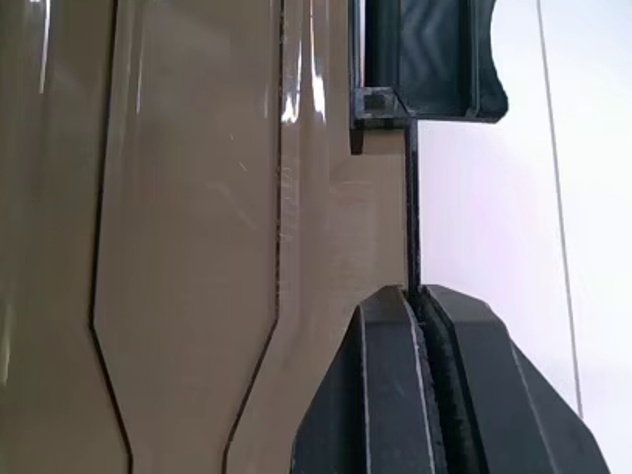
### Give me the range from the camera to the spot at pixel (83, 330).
About 5.2in

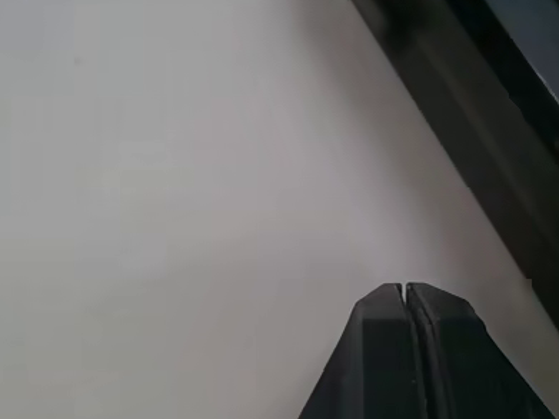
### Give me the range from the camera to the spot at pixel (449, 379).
About 2.5in

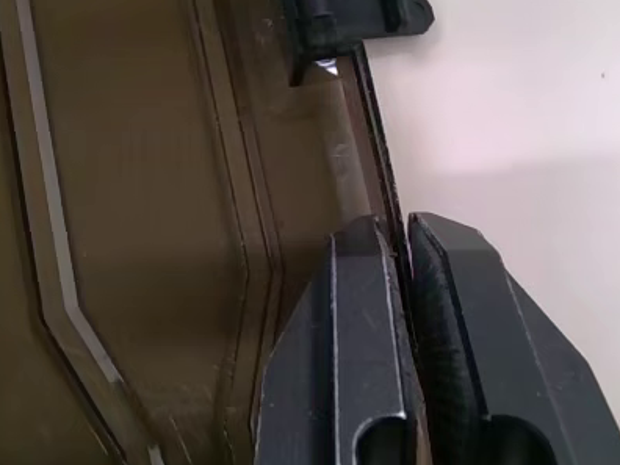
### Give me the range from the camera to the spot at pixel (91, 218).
About 4.0in

